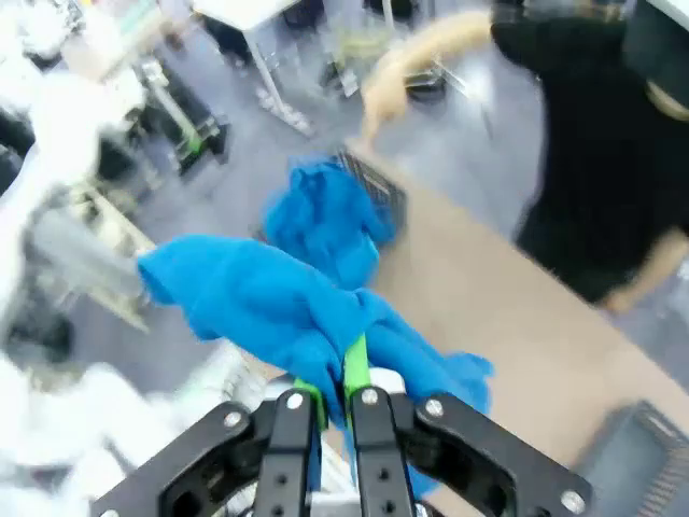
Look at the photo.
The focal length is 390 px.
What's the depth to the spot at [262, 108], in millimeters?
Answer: 2304
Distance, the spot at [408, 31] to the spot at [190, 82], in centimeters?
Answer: 164.9
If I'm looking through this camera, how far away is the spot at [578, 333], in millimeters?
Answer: 737
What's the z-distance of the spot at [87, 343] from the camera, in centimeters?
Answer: 201.8
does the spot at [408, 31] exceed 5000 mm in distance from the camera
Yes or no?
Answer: No
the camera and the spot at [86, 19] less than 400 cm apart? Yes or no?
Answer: Yes
